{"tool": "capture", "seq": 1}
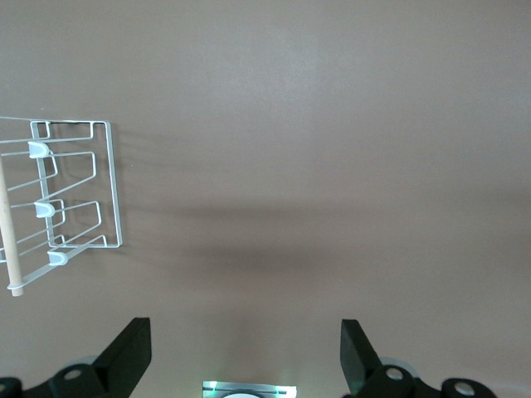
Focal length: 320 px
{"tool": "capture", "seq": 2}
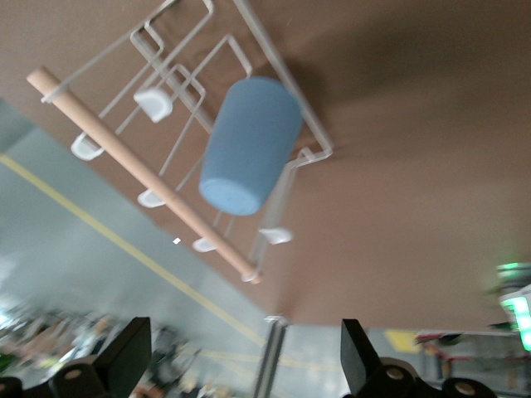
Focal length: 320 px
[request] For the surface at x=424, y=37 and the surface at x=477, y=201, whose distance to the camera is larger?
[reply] the surface at x=477, y=201
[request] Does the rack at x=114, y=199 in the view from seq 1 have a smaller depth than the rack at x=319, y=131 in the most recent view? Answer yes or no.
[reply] no
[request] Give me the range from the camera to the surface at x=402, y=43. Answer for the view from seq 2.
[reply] 28.3 cm
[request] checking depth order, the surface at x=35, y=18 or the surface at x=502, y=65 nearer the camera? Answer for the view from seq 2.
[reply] the surface at x=502, y=65
